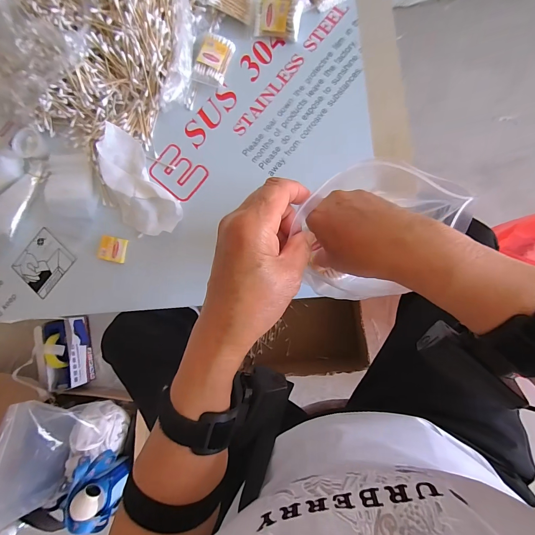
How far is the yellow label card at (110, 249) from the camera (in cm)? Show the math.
Opposite edges: (98, 247), (126, 253)
Real size ~ 4.8 cm
Size in pixels = sqrt((126 - 98)**2 + (253 - 247)**2) = 29 px
Focal length ~ 300 px
Distance from the camera = focal length * real size / size in pixels = 300 * 4.8 / 29 = 49.7 cm
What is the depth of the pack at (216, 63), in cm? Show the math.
Opposite edges: (221, 36), (204, 83)
Real size ~ 8.4 cm
Size in pixels = sqrt((221 - 204)**2 + (83 - 36)**2) = 50 px
Distance from the camera = focal length * real size / size in pixels = 300 * 8.4 / 50 = 50.4 cm
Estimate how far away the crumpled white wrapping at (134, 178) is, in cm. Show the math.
Opposite edges: (105, 124), (174, 229)
Real size ~ 20.7 cm
Size in pixels = sqrt((174 - 105)**2 + (229 - 124)**2) = 126 px
Distance from the camera = focal length * real size / size in pixels = 300 * 20.7 / 126 = 49.3 cm
